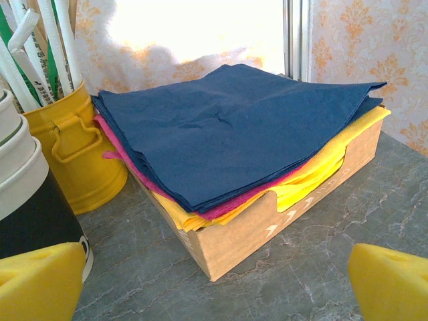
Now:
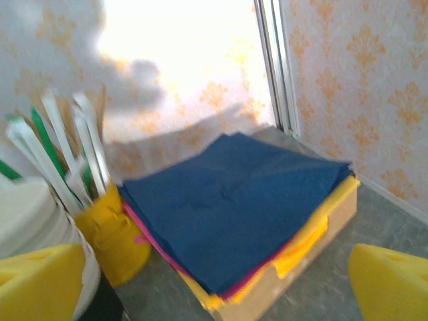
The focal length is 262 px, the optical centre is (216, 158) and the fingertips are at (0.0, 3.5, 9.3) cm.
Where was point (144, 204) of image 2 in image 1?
[121, 116]
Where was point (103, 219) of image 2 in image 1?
[66, 123]
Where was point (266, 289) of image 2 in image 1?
[261, 221]
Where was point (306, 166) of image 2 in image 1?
[325, 88]
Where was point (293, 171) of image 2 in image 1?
[309, 91]
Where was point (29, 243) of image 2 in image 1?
out of view
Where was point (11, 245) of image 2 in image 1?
out of view
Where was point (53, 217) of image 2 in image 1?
out of view
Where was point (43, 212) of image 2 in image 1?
out of view
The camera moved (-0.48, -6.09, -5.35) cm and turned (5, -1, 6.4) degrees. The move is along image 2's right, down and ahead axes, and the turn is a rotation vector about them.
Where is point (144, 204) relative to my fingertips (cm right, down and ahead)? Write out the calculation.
Match in image 1: (121, 116)
Lens distortion: small
With the camera's turn undone = (121, 116) rotated by (-5, 1, -6.4) degrees = (124, 150)
Parallax in y = 150 - 204 = -54 px
Pixels from centre = 150 - 158 = -8 px
Depth = (focal length · move down - pixels from centre · move ahead) / parallax = (262 · (-6.09) - (-8) · (-5.35)) / (-54) = (-1595.58 - 42.8) / (-54) = -1638.38 / (-54) = 30.3 cm
Right of the camera = (x - centre x) · depth / focal length = (144 - 216) · 30.3 / 262 = -8.3 cm
Down from the camera = (y - centre y) · depth / focal length = (204 - 158) · 30.3 / 262 = 5.3 cm
From the fingertips = (right, down, depth) - fingertips = (-8.3, 5.3, 30.3) - (0.0, 3.5, 9.3) = (-8.3, 1.8, 21.0) cm
Would closing now pinch that exact spot? no
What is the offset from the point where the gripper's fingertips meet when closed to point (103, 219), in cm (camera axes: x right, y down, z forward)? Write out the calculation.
Match in image 1: (66, 123)
Lens distortion: small
With the camera's turn undone = (66, 123) rotated by (-5, 1, -6.4) degrees = (71, 163)
Parallax in y = 163 - 219 = -56 px
Pixels from centre = 163 - 158 = 5 px
Depth = (focal length · move down - pixels from centre · move ahead) / parallax = (262 · (-6.09) - 5 · (-5.35)) / (-56) = (-1595.58 - (-26.75)) / (-56) = -1568.83 / (-56) = 28.0 cm
Right of the camera = (x - centre x) · depth / focal length = (103 - 216) · 28.0 / 262 = -12.1 cm
Down from the camera = (y - centre y) · depth / focal length = (219 - 158) · 28.0 / 262 = 6.5 cm
From the fingertips = (right, down, depth) - fingertips = (-12.1, 6.5, 28.0) - (0.0, 3.5, 9.3) = (-12.1, 3.0, 18.7) cm
Would closing now pinch that exact spot? no
